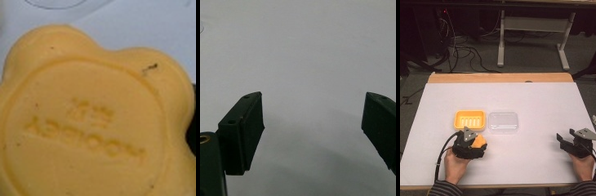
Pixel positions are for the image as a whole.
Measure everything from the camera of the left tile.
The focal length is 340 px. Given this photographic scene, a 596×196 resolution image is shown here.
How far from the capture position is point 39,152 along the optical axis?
69 millimetres

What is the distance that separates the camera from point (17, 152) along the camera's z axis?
0.068m

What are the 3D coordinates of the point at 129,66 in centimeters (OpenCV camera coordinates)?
(0.7, -0.7, 7.8)

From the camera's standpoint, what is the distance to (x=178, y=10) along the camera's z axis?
0.577 ft

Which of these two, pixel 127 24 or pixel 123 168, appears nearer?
pixel 123 168

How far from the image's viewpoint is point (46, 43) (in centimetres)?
7.8

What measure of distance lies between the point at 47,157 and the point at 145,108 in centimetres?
2.3

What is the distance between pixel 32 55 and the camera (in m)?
0.076

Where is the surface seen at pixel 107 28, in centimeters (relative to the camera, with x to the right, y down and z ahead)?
(0.4, -3.3, 16.4)

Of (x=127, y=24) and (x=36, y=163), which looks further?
(x=127, y=24)

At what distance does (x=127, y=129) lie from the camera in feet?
0.238

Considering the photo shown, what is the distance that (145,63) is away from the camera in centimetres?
8.0

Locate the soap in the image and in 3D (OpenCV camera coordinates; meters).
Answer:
[77,151], at (-0.004, 0.011, 0.070)

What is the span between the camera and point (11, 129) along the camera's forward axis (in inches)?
2.72

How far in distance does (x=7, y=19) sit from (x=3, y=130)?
0.102 meters
